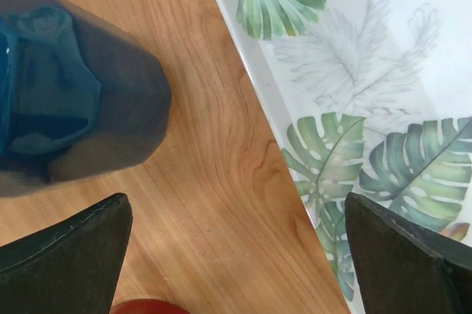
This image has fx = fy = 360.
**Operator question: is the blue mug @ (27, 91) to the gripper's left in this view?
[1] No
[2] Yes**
[2]

